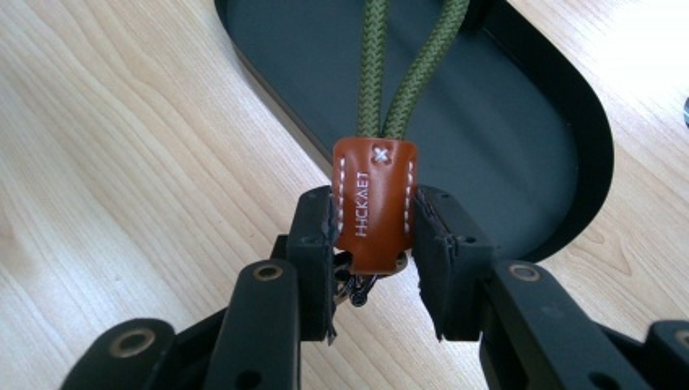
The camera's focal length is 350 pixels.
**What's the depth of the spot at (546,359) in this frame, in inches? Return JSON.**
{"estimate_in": 1.9}

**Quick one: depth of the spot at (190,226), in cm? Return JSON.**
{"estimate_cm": 22.6}

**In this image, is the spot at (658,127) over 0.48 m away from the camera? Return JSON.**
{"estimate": false}

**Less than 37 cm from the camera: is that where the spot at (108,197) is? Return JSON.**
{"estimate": true}

